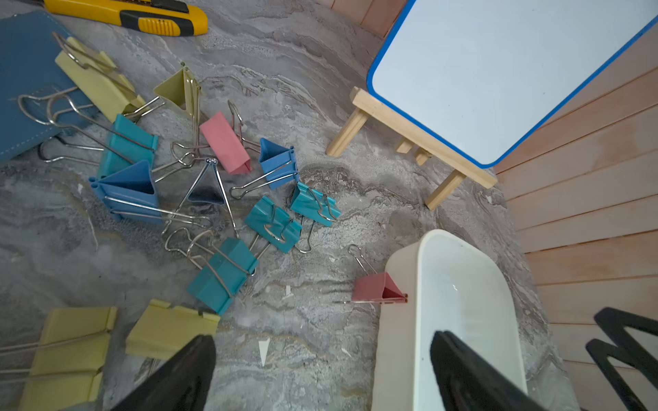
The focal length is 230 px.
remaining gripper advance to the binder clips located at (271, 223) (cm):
11.9
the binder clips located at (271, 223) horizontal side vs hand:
left
